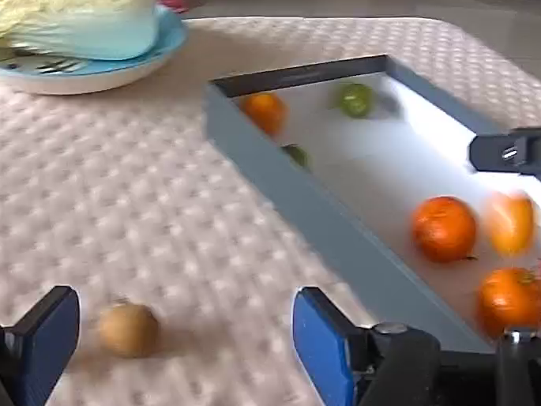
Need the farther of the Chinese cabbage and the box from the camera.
The Chinese cabbage
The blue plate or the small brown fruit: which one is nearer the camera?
The small brown fruit
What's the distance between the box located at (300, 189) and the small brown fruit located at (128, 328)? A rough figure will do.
13cm
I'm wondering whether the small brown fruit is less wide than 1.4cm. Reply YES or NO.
NO
